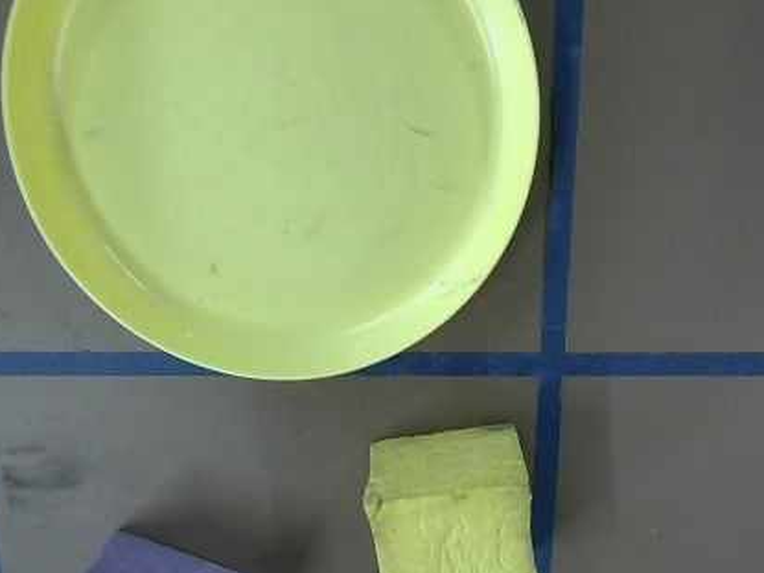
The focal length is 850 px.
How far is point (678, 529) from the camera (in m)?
0.369
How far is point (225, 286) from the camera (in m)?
0.330
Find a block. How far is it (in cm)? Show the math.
Pixel: (448, 498)
Edges: (375, 547), (528, 527)
Apparent span = sqrt((528 - 375)^2 + (547 - 527)^2) = 154 px
Real span: about 5.5 cm
Depth = focal length * real span / apparent span = 850 * 5.5 / 154 = 30.4 cm
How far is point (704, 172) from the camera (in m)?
0.323
